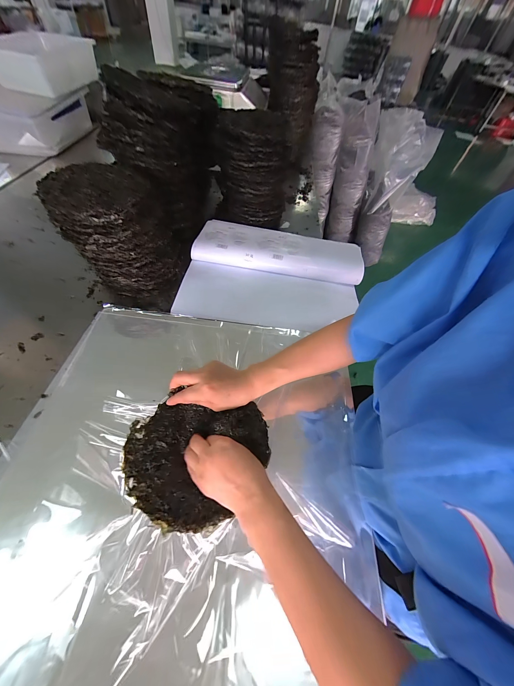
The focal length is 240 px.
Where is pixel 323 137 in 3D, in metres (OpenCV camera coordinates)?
(0.400, -1.246, 1.450)

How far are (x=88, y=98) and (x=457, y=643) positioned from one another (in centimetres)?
184.9

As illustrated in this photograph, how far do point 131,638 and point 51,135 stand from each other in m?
1.50

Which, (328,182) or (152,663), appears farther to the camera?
(328,182)

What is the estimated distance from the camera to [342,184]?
1.65m

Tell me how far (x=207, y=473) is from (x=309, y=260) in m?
0.62

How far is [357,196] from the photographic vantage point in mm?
1685

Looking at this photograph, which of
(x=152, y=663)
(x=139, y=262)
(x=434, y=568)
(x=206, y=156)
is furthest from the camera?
(x=206, y=156)

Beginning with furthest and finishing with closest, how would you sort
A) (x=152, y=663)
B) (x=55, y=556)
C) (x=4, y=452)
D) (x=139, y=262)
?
(x=139, y=262) > (x=4, y=452) > (x=55, y=556) > (x=152, y=663)

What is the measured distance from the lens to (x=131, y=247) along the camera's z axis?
49.0 cm

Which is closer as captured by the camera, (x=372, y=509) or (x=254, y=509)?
(x=254, y=509)

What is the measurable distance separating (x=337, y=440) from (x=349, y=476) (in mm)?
150

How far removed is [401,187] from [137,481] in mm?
2007

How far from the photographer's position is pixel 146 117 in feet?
1.66

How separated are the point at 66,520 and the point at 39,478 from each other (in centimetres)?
7.7

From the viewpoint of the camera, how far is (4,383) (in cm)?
44.0

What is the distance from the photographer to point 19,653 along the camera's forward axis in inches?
10.42

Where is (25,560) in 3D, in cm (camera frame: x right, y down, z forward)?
(-30.4, 28.6, 31.4)

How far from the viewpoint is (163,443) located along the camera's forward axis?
34.6 cm

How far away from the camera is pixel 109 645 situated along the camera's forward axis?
26.9cm

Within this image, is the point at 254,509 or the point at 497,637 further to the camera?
the point at 254,509

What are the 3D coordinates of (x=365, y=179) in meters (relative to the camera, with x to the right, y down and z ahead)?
(0.746, -1.119, 1.640)

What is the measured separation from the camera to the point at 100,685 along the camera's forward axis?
0.820 ft
